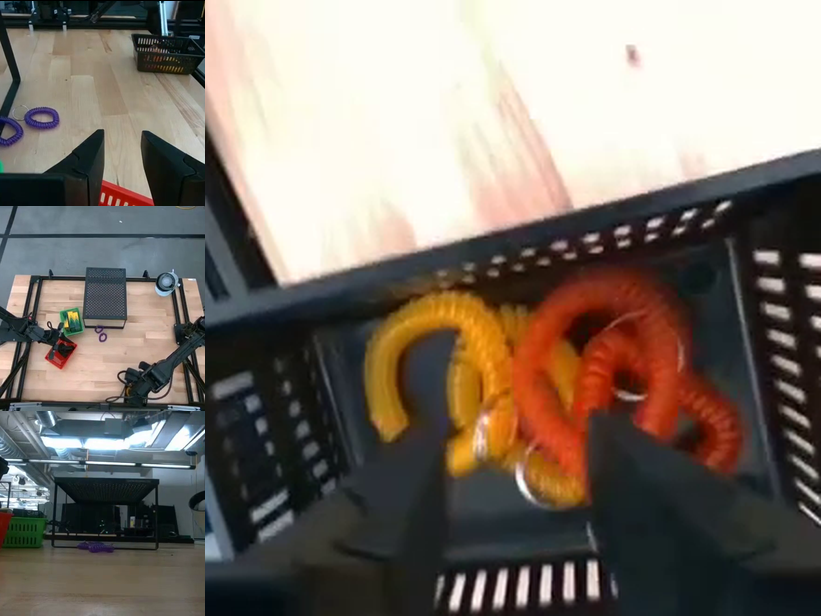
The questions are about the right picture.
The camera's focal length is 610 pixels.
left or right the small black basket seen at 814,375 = Right
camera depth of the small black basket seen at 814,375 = 138 millimeters
